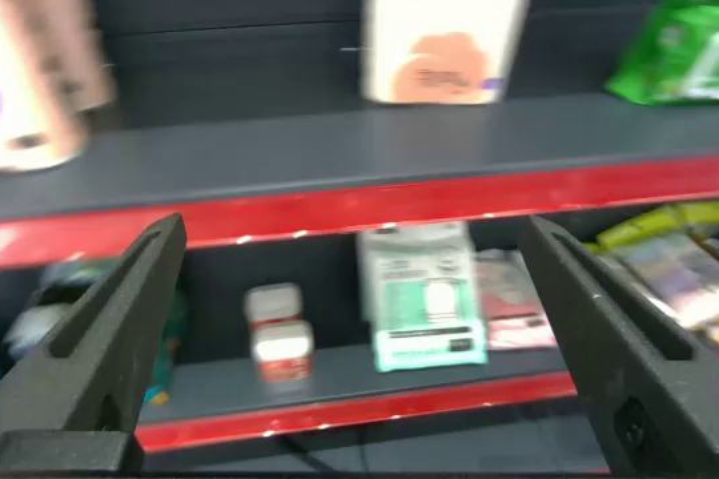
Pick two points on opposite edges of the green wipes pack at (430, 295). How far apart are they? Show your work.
Physical size ≈ 18.0 cm
Opposite edges: (363, 302), (476, 291)
Size in pixels = √((476 − 363)² + (302 − 291)²) = 114 px
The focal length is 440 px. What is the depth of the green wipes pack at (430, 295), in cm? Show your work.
Distance = focal length × physical size / size in pixels = 440 × 18.0 / 114 = 69.5 cm
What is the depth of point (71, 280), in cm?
65.2
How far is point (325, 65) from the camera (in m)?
0.565
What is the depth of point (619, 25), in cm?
63.7
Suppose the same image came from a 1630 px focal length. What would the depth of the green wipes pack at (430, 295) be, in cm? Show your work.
Distance = focal length × physical size / size in pixels = 1630 × 18.0 / 114 = 257.4 cm
